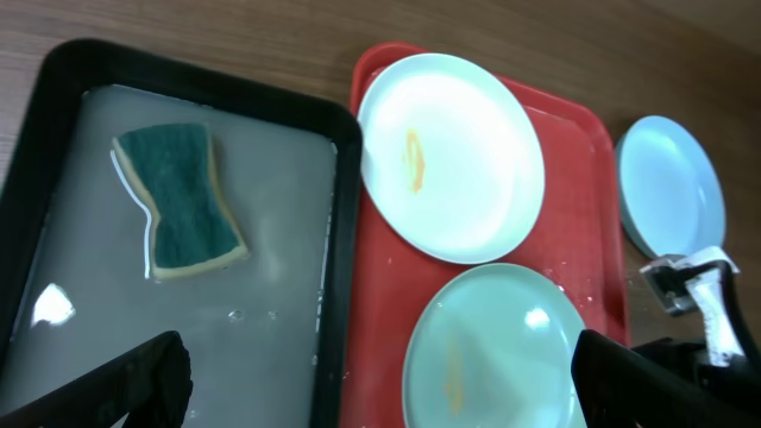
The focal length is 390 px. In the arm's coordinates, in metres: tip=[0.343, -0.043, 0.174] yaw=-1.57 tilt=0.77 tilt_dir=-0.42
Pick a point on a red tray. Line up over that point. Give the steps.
Red tray: pixel (572, 250)
Spot straight below the gripper: (277, 322)
Gap right in the image: about 0.281 m
Gap up in the image: about 0.068 m
Image right, in the arm's axes = (cos(yaw), sin(yaw)) = (cos(-1.57), sin(-1.57)) = (0.001, -1.000)
Image up, in the arm's axes = (-sin(yaw), cos(yaw)) = (1.000, 0.001)
Move = gap right * image right + gap up * image up = 0.281 * (0.001, -1.000) + 0.068 * (1.000, 0.001) = (0.068, -0.281) m
Goal = tip + move = (0.343, -0.043) + (0.068, -0.281) = (0.411, -0.324) m
Length of the move = sqrt(0.068^2 + (-0.281)^2) = 0.289 m
Lined up already (within 0.02 m)? 0.289 >= 0.02, so no
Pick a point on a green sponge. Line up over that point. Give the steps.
Green sponge: pixel (164, 153)
Spot straight below the gripper: (277, 322)
Gap right in the image: about -0.078 m
Gap up in the image: about 0.099 m
Image right, in the arm's axes = (cos(yaw), sin(yaw)) = (cos(-1.57), sin(-1.57)) = (0.001, -1.000)
Image up, in the arm's axes = (-sin(yaw), cos(yaw)) = (1.000, 0.001)
Move = gap right * image right + gap up * image up = -0.078 * (0.001, -1.000) + 0.099 * (1.000, 0.001) = (0.099, 0.078) m
Goal = tip + move = (0.343, -0.043) + (0.099, 0.078) = (0.442, 0.035) m
Length of the move = sqrt(0.099^2 + 0.078^2) = 0.126 m
Lined up already (within 0.02 m)? 0.126 >= 0.02, so no
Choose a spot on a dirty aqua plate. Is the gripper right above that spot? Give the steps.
Dirty aqua plate: pixel (501, 326)
Spot straight below the gripper: (277, 322)
Gap right in the image: about 0.186 m
Gap up in the image: about -0.004 m
Image right, in the arm's axes = (cos(yaw), sin(yaw)) = (cos(-1.57), sin(-1.57)) = (0.001, -1.000)
Image up, in the arm's axes = (-sin(yaw), cos(yaw)) = (1.000, 0.001)
Move = gap right * image right + gap up * image up = 0.186 * (0.001, -1.000) + (-0.004) * (1.000, 0.001) = (-0.004, -0.186) m
Goal = tip + move = (0.343, -0.043) + (-0.004, -0.186) = (0.339, -0.229) m
Length of the move = sqrt((-0.004)^2 + (-0.186)^2) = 0.186 m
Lined up (within 0.02 m)? 0.186 >= 0.02, so no
